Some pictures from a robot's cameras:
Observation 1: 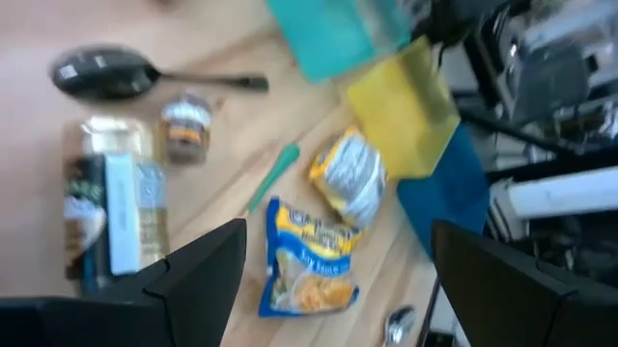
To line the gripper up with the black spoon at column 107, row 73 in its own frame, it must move 4.8 cm up.
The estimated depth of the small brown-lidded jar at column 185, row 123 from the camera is 24.6 cm.
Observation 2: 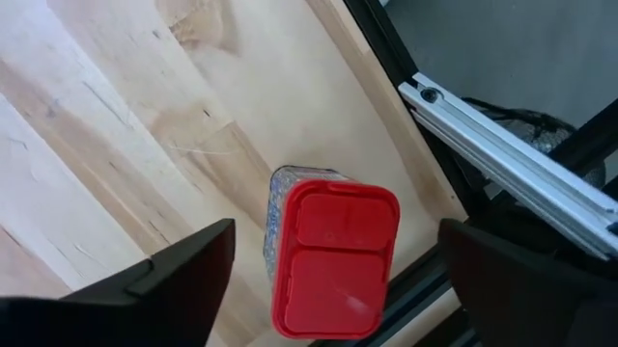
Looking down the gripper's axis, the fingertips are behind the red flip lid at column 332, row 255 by 0.9 cm.
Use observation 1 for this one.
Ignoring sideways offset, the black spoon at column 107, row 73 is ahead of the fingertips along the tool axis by 15.4 cm.
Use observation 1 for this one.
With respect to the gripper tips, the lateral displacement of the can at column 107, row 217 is 13.0 cm left.
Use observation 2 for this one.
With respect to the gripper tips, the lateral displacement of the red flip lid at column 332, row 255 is 0.2 cm left.
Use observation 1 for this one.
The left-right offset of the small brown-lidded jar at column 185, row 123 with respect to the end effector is 11.0 cm left.
